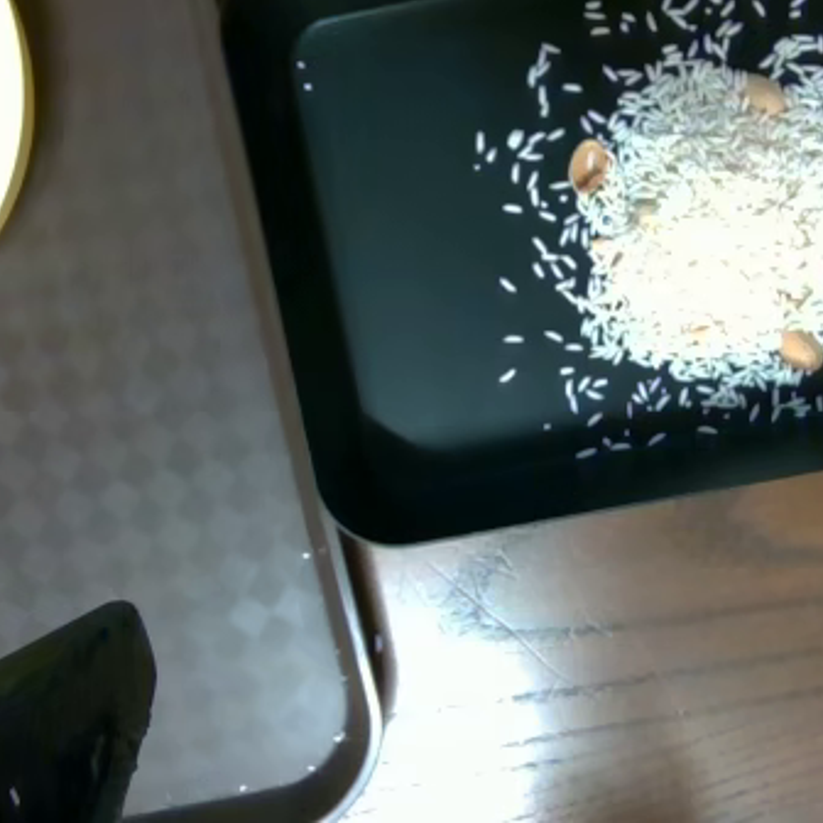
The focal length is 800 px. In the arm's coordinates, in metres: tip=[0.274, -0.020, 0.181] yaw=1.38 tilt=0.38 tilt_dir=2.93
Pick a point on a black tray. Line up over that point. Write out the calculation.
Black tray: at (405, 25)
Where the gripper would land: (524, 447)
Offset right in the picture ~ -0.042 m
Offset up in the picture ~ 0.146 m
Picture right, in the arm's axes = (cos(yaw), sin(yaw)) = (cos(1.38), sin(1.38)) = (0.190, 0.982)
Picture up, in the arm's axes = (-sin(yaw), cos(yaw)) = (-0.982, 0.190)
Move = offset right * picture right + offset up * picture up = -0.042 * (0.190, 0.982) + 0.146 * (-0.982, 0.190) = (-0.151, -0.014) m
Goal = tip + move = (0.274, -0.020) + (-0.151, -0.014) = (0.123, -0.034) m
Length of the move = sqrt((-0.151)**2 + (-0.014)**2) = 0.152 m
Lined up before moving (within 0.02 m)? 0.152 >= 0.02, so no
